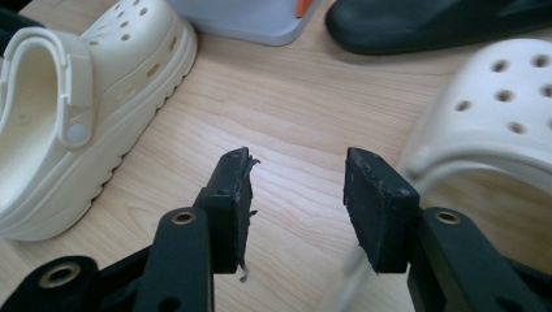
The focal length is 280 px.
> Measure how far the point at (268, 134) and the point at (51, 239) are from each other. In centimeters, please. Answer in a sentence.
In the real scene, the point at (268, 134) and the point at (51, 239) are separated by 21.0 centimeters, point to point.
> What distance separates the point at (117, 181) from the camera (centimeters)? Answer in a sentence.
The camera is separated from the point at (117, 181) by 25.9 centimeters.
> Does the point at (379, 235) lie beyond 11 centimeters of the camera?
No
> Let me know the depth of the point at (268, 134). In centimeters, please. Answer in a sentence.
The distance between the lens and the point at (268, 134) is 24.7 centimeters.
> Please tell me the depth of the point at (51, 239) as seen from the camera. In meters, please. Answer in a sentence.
The point at (51, 239) has a depth from the camera of 0.244 meters.
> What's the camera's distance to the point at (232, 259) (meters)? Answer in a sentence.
From the viewpoint of this photo, the point at (232, 259) is 0.077 meters away.
